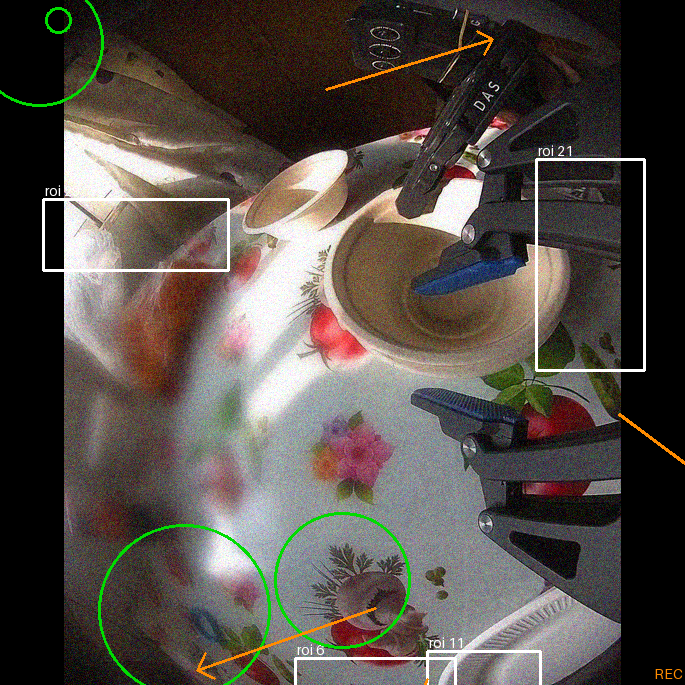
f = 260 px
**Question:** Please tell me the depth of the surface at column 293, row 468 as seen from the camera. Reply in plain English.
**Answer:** Looks like 169 millimetres.

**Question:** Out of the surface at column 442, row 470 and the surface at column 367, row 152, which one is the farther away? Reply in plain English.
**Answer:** The surface at column 367, row 152 lies farther out.

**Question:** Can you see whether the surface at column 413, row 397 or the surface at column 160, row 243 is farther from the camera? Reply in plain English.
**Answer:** Farther: the surface at column 160, row 243

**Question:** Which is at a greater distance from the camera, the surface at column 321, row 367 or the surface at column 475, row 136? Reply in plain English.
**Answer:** The surface at column 321, row 367, I'd say.

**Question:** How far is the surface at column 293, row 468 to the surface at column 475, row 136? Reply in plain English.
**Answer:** Looks like 237 millimetres.

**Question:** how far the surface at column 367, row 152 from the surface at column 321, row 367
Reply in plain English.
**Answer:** Best guess: 293 millimetres.

